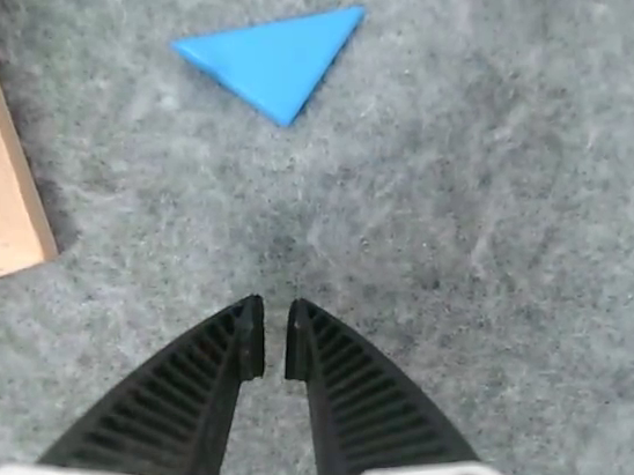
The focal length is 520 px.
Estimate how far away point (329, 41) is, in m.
0.130
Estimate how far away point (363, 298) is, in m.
0.142
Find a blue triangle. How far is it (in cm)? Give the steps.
Position in the image: (273, 58)
Endpoints: (267, 23), (286, 125)
Apparent size = sqrt((286 - 267)**2 + (125 - 23)**2) = 104 px
True size ~ 2.5 cm
Distance from the camera = focal length * true size / apparent size = 520 * 2.5 / 104 = 12.5 cm
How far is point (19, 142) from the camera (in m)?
0.128
